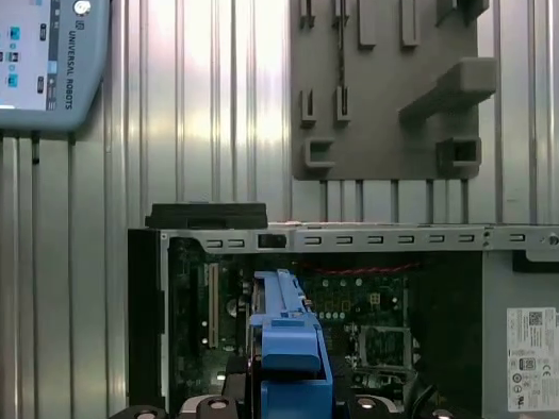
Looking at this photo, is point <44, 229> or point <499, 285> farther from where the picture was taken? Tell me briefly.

Comparing how far point <44, 229> and point <499, 285> are from the camera, the farther is point <44, 229>.

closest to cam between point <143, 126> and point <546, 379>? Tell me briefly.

Of point <143, 126> and point <546, 379>, nearest the camera position is point <546, 379>.

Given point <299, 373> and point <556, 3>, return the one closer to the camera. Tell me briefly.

Comparing how far point <299, 373> and point <556, 3> are from the camera, the nearer is point <299, 373>.

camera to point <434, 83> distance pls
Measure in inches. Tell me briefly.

In camera coordinates, point <434, 83> has a depth of 18.8 inches.

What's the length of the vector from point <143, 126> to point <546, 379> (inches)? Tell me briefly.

Straight-line distance, point <143, 126> to point <546, 379>: 17.3 inches.

